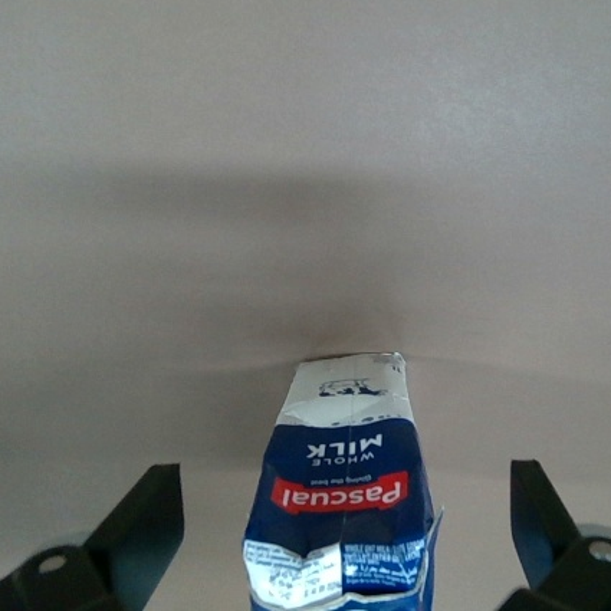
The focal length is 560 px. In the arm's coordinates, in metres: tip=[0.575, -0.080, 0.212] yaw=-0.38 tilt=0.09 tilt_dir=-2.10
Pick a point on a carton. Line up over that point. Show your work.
Carton: at (342, 524)
Spot straight below the gripper: (368, 290)
Offset right in the picture ≈ -0.004 m
Offset up in the picture ≈ -0.041 m
Picture right, in the arm's axes = (cos(yaw), sin(yaw)) = (cos(-0.38), sin(-0.38)) = (0.929, -0.371)
Picture up, in the arm's axes = (-sin(yaw), cos(yaw)) = (0.371, 0.929)
Move = offset right × picture right + offset up × picture up = -0.004 × (0.929, -0.371) + (-0.041) × (0.371, 0.929) = (-0.019, -0.037) m
Goal = tip + move = (0.575, -0.080) + (-0.019, -0.037) = (0.556, -0.117) m
Distance to move = √((-0.019)² + (-0.037)²) = 0.042 m
Lined up already (within 0.02 m)? 0.042 ≥ 0.02, so no
